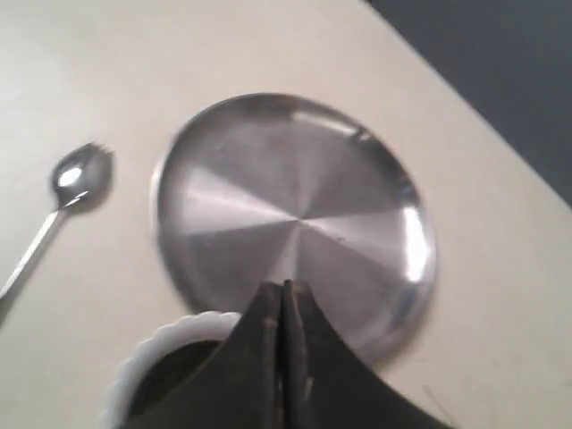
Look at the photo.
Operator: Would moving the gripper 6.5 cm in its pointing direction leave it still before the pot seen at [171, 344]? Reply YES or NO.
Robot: YES.
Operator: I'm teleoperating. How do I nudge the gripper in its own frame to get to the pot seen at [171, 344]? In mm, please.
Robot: Left: 67 mm, down: 105 mm, forward: 119 mm.
